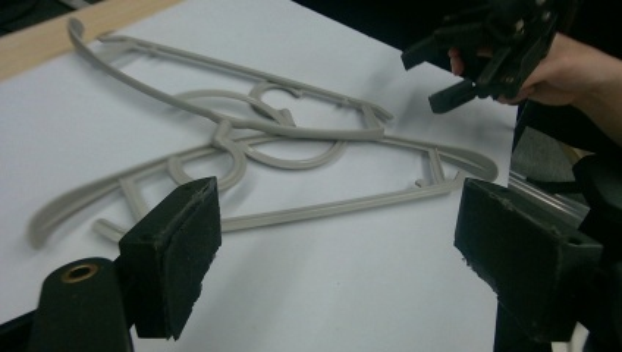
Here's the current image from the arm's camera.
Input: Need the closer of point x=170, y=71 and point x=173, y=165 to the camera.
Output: point x=173, y=165
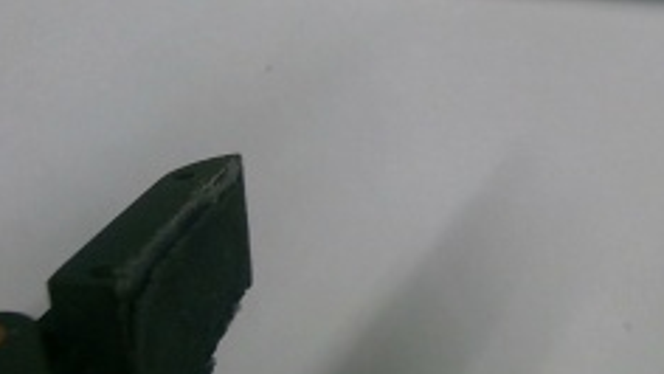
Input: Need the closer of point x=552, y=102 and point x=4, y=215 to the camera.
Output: point x=4, y=215
